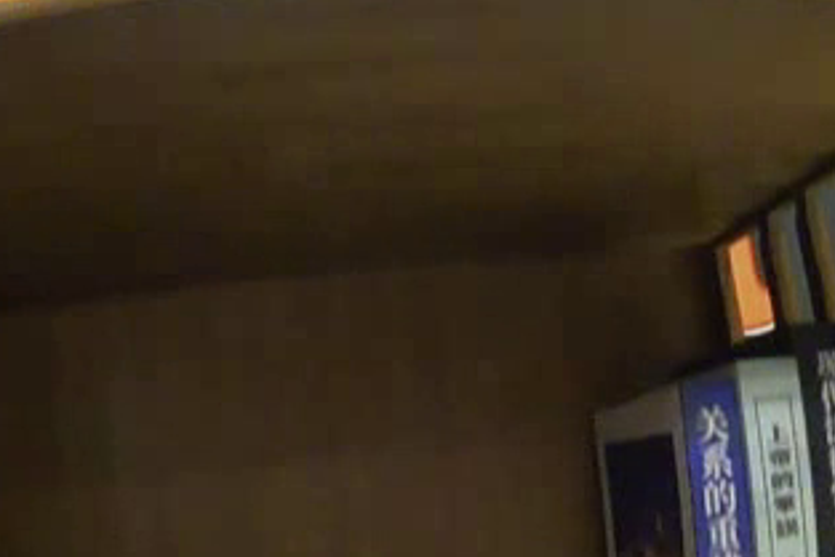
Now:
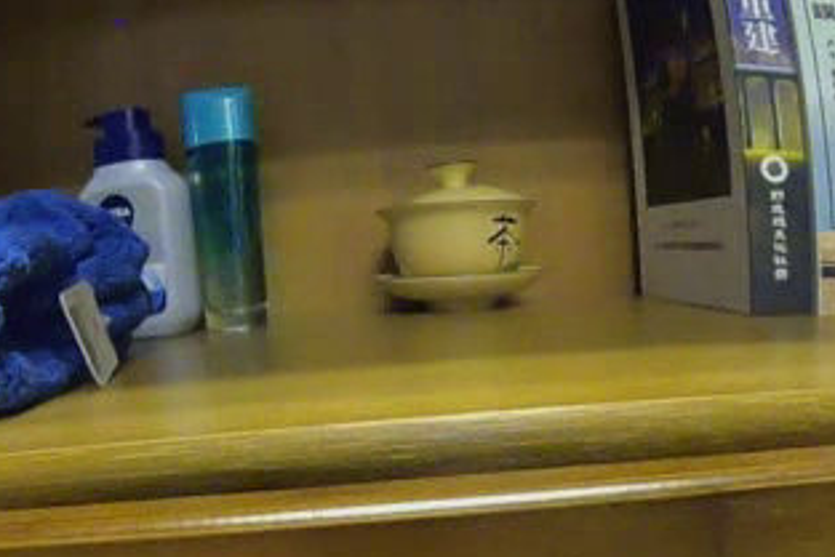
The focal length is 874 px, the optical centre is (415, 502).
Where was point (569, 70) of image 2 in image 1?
[555, 507]
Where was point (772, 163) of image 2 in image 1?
out of view
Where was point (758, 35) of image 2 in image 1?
out of view
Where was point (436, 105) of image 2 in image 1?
[429, 542]
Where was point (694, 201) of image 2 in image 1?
out of view
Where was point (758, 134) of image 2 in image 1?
out of view
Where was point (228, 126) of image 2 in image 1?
out of view
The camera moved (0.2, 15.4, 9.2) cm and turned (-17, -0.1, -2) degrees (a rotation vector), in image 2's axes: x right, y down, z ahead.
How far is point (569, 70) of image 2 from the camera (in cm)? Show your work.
Same point in image 1: (555, 507)
Lens distortion: too large to triangulate
Depth by eye ≈ 47.4 cm
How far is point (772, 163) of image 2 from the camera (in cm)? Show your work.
Same point in image 1: out of view, so can't triangulate
Depth by eye ≈ 32.9 cm
